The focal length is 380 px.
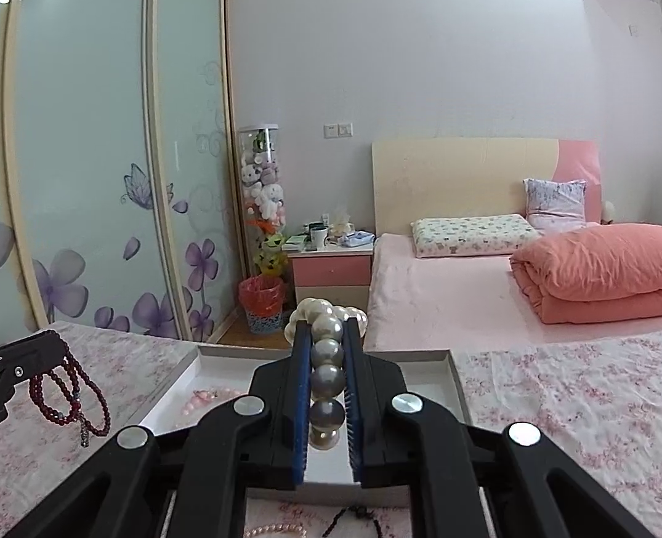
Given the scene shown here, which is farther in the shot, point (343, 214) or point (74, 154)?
point (343, 214)

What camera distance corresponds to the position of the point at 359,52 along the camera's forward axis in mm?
2043

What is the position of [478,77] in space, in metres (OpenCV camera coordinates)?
(0.909, -1.143, 1.975)

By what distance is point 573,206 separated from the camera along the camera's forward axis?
191.1 cm

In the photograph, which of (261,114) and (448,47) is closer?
(448,47)

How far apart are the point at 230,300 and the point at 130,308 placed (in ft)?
3.082

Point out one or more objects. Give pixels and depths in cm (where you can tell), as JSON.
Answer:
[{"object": "bed", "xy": [450, 279], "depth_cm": 156.6}, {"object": "red bead bracelet", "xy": [72, 399]}, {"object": "tray", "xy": [452, 381], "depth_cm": 40.2}]

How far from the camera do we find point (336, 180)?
2.312m

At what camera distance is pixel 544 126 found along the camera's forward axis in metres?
1.992

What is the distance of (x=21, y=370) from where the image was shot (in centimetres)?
14.0

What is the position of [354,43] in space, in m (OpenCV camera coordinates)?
(0.147, -1.372, 2.029)

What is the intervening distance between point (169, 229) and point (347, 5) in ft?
5.627

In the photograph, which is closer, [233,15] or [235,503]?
[235,503]

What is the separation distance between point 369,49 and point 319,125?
1.896 ft

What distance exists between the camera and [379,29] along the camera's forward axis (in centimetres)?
197.7

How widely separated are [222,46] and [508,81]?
6.034 ft

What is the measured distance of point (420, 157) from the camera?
213.1cm

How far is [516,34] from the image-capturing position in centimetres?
183.5
